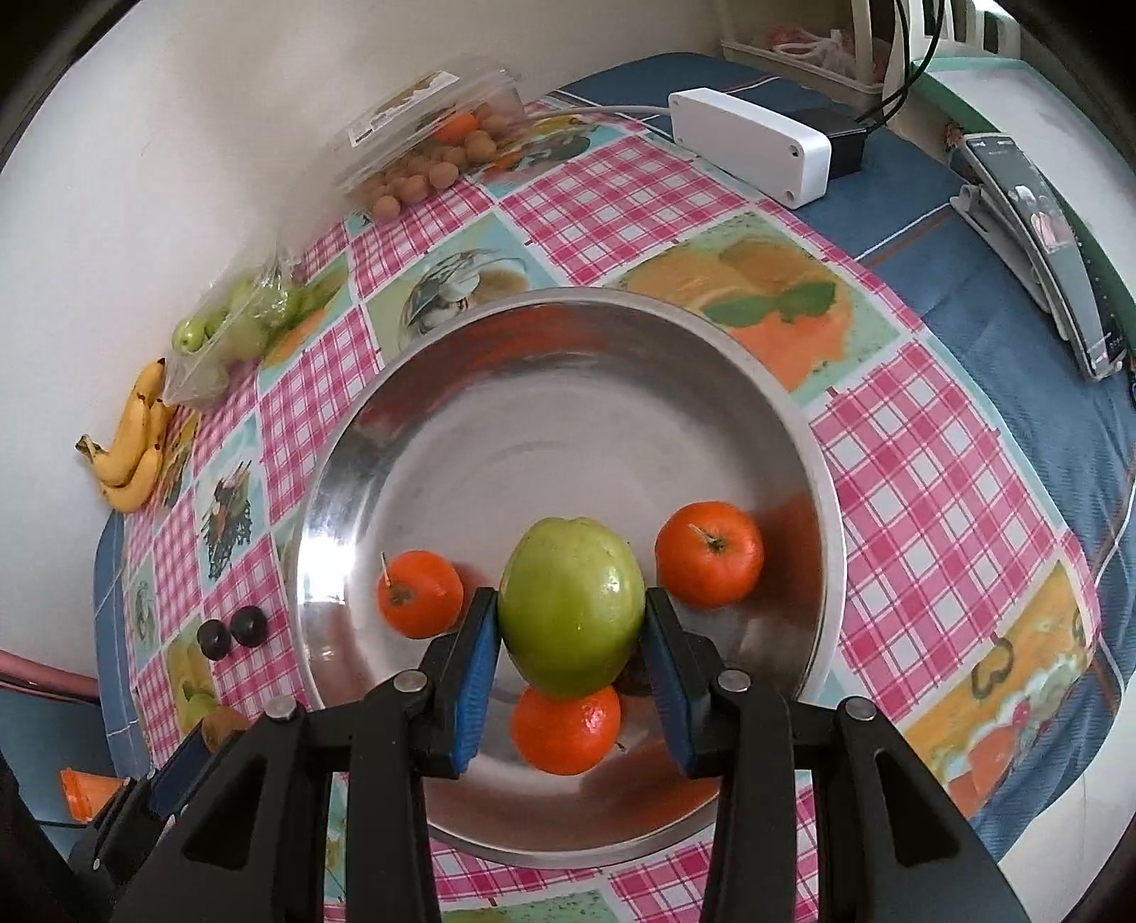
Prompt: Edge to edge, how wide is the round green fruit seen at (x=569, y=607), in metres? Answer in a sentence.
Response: For the round green fruit seen at (x=569, y=607), the width is 0.036 metres.

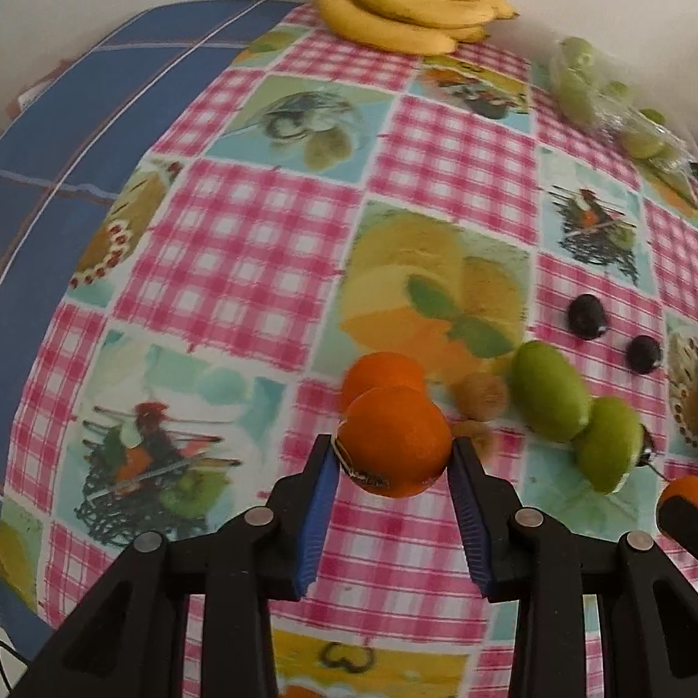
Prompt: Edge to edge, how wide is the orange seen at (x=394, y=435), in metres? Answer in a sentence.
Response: For the orange seen at (x=394, y=435), the width is 0.033 metres.

